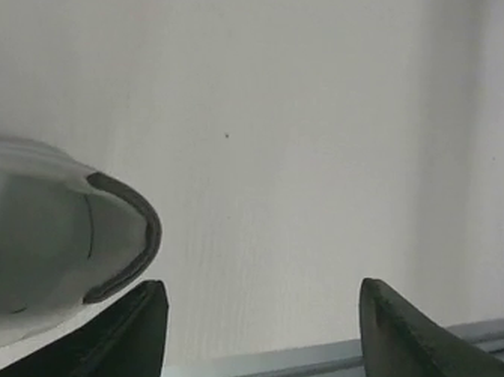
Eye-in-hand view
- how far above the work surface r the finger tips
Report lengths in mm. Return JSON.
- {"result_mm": 135}
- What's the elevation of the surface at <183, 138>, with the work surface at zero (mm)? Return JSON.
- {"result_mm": 0}
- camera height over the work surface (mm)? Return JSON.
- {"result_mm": 243}
